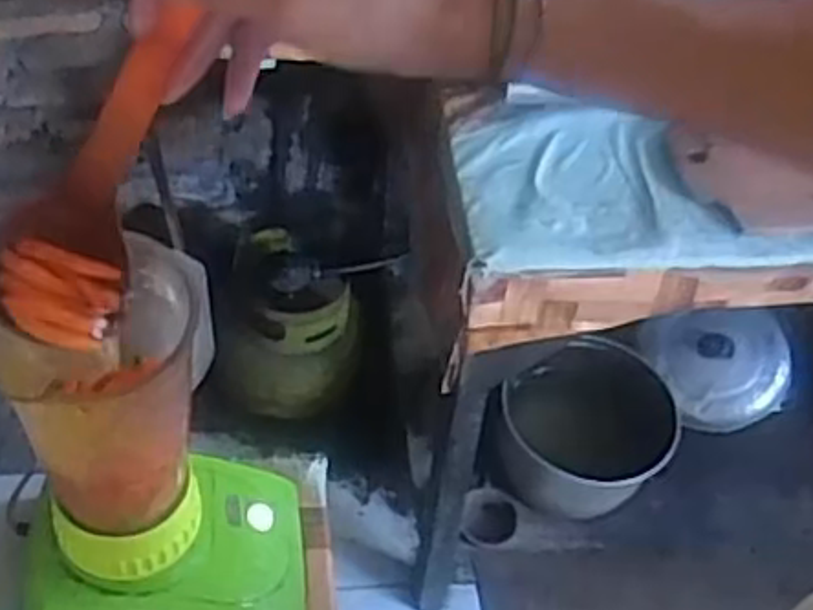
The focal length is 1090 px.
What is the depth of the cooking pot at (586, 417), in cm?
157.1
